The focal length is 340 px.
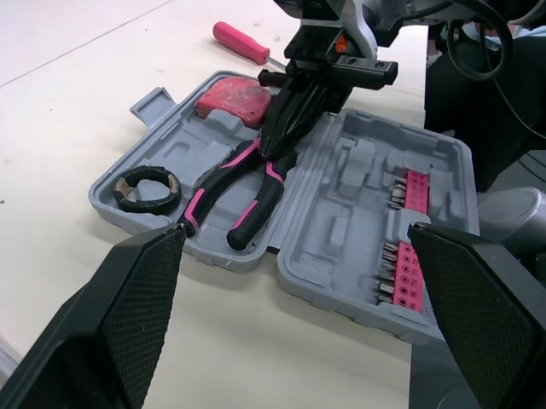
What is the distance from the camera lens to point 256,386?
0.165 metres

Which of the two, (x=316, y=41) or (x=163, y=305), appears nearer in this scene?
(x=163, y=305)

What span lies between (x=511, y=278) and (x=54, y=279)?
21.7 centimetres

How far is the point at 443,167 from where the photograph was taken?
28.6cm

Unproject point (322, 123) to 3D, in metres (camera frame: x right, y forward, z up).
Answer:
(0.046, 0.291, 0.070)

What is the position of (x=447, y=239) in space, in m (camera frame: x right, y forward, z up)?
(0.044, 0.083, -0.009)

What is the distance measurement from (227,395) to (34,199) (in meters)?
0.185

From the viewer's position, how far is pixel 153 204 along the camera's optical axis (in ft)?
0.709

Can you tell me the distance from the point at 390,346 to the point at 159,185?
0.180m

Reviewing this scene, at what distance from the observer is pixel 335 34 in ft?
0.776

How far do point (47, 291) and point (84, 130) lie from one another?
0.155 metres

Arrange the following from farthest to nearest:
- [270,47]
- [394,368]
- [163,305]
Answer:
[270,47] > [394,368] > [163,305]

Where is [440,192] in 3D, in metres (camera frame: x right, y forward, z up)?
(0.130, 0.253, 0.009)

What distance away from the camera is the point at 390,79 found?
8.76 inches

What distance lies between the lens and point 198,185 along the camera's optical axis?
9.30 inches

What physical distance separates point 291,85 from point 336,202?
0.316ft

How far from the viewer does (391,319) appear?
17.2 centimetres

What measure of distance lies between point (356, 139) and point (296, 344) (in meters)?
0.197

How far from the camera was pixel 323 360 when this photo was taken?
0.176 metres

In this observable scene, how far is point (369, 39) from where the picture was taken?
245 millimetres

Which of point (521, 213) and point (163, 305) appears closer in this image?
point (163, 305)

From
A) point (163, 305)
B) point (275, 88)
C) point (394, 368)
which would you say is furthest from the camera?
point (275, 88)

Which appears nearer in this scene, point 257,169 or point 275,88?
point 257,169
